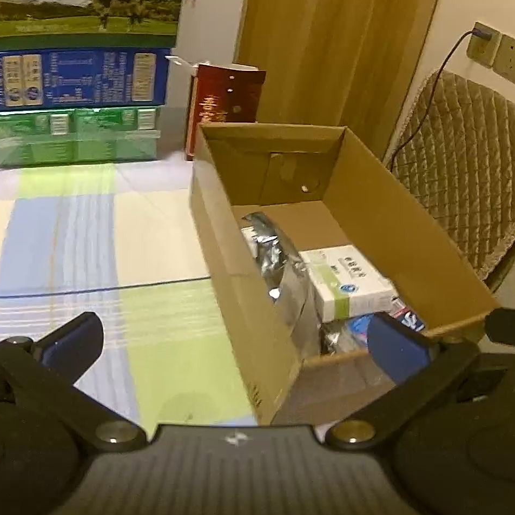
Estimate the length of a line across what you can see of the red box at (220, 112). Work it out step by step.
Physical span ≈ 9.6 cm
Endpoints: (193, 108), (255, 118)
Span in the image = √((255 - 193)² + (118 - 108)²) = 63 px
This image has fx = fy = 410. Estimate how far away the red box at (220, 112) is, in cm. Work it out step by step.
Depth = focal length · physical span / span in the image = 410 · 9.6 / 63 = 62.5 cm
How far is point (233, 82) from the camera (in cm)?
55.6
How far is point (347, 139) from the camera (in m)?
0.535
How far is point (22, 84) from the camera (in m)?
0.489
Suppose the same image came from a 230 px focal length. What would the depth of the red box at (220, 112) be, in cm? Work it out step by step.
Depth = focal length · physical span / span in the image = 230 · 9.6 / 63 = 35.0 cm
